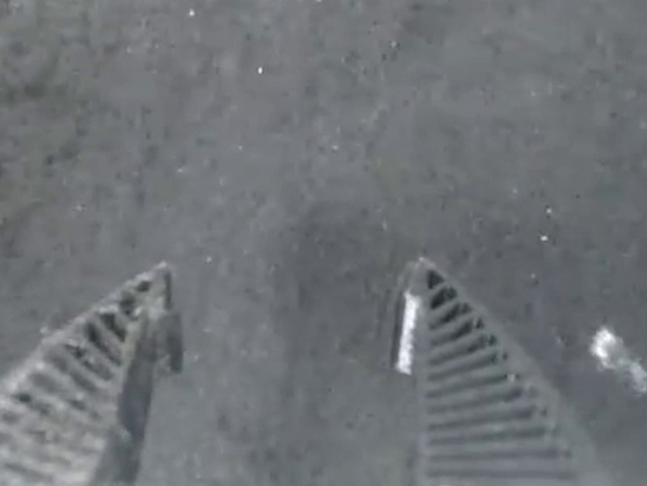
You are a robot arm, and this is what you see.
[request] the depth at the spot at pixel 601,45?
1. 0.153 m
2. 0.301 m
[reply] 1. 0.153 m
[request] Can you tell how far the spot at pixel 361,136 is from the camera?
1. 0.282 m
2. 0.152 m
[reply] 2. 0.152 m
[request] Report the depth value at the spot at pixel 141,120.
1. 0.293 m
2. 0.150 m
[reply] 2. 0.150 m
